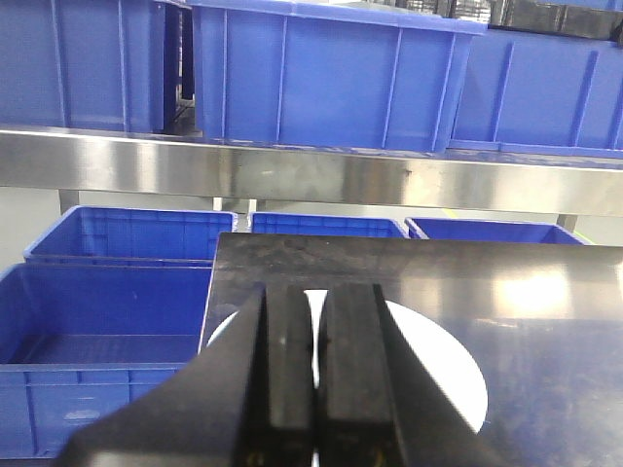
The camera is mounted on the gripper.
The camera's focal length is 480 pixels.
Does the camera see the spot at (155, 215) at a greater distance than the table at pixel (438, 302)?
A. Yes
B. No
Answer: A
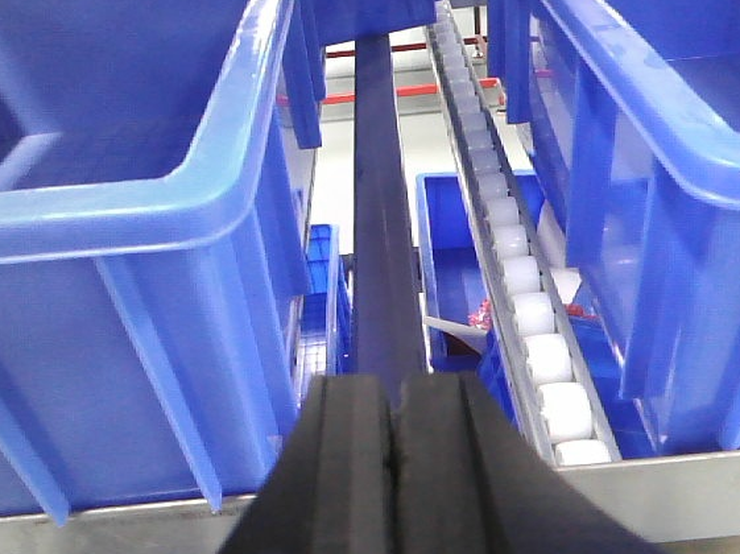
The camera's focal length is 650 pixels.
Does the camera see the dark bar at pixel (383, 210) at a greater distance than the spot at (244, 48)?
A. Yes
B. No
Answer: A
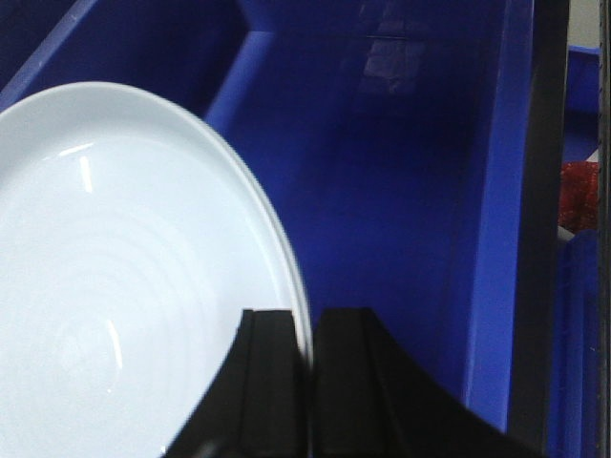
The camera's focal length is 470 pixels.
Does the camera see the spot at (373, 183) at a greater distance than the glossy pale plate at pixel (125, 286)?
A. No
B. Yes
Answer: B
